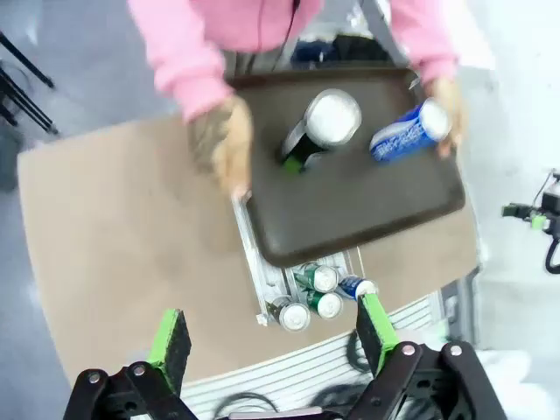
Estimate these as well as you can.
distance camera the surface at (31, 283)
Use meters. 1.239m.
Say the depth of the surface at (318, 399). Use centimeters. 83.3cm.
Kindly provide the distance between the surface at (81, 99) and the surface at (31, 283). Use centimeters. 99.8cm.
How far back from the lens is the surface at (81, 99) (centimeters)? 139.1cm.
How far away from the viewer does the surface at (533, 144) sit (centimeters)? 133.0cm.
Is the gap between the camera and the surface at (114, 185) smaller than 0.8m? Yep.
